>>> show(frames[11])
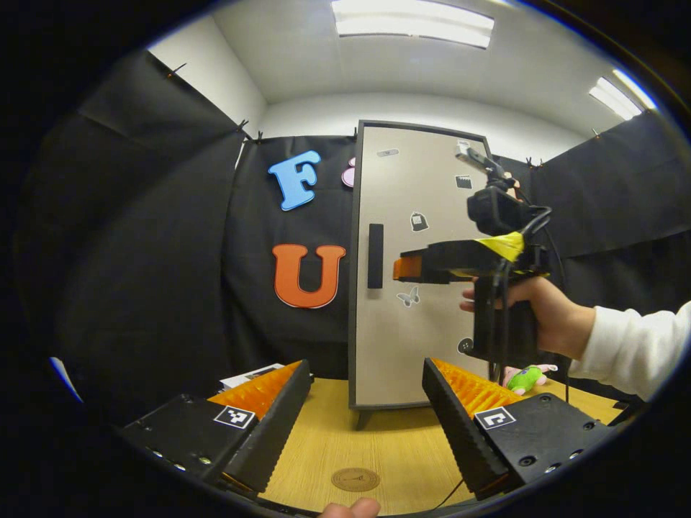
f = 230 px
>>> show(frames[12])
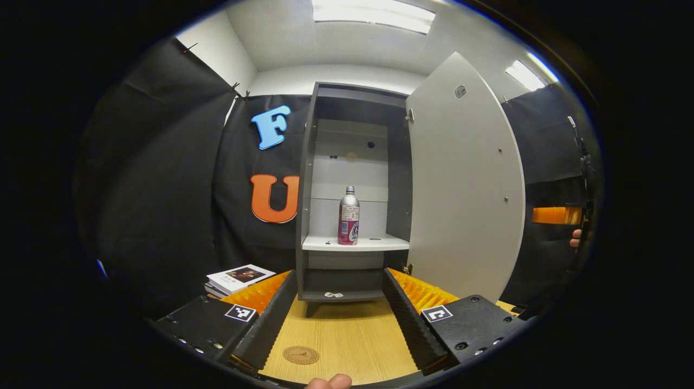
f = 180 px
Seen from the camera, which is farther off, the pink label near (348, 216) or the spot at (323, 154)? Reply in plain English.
Probably the spot at (323, 154).

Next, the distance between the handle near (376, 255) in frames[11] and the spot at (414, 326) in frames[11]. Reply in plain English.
My estimate is 0.190 m.

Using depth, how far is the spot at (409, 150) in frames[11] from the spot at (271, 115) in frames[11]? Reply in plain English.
I get 1.680 m.

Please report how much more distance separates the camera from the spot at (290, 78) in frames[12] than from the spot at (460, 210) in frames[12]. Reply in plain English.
The spot at (290, 78) in frames[12] is 1.015 m farther back.

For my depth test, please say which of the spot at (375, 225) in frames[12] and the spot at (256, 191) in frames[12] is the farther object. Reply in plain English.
The spot at (256, 191) in frames[12] sits farther back.

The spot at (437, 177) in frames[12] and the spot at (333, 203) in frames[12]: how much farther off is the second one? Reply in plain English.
Roughly 0.330 m.

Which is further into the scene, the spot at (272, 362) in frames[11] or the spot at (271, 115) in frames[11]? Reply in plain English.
Looks like the spot at (271, 115) in frames[11].

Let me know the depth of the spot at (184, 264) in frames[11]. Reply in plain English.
Its depth is about 0.724 m.

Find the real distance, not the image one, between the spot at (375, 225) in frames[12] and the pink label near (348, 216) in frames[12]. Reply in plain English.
Just about 0.297 m.

